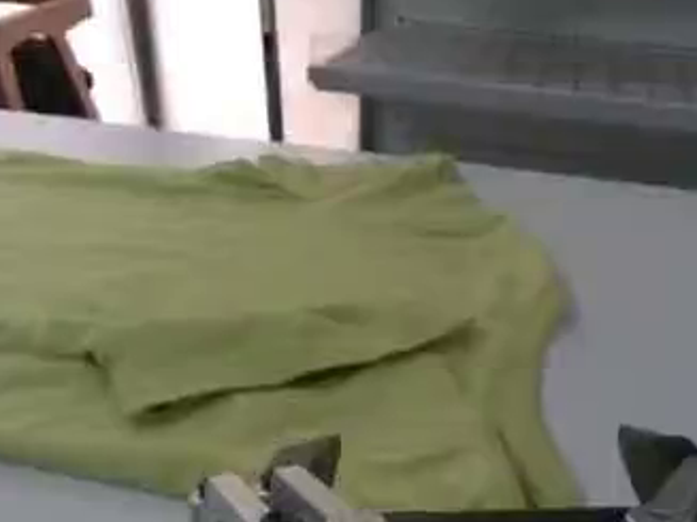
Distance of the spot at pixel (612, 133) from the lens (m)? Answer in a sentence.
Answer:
The camera sees the spot at pixel (612, 133) at a depth of 1.324 m.
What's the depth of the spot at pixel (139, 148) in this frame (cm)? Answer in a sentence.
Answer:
From the lens, the spot at pixel (139, 148) is about 61.8 cm away.
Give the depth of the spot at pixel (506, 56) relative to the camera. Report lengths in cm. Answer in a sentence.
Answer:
The spot at pixel (506, 56) lies at roughly 120.1 cm from the camera.
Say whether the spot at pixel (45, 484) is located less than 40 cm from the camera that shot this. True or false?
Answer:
true
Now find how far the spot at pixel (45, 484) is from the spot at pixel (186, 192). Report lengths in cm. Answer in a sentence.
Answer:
The real-world distance between the spot at pixel (186, 192) and the spot at pixel (45, 484) is approximately 28.0 cm.
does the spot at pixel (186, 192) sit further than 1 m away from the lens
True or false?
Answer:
false
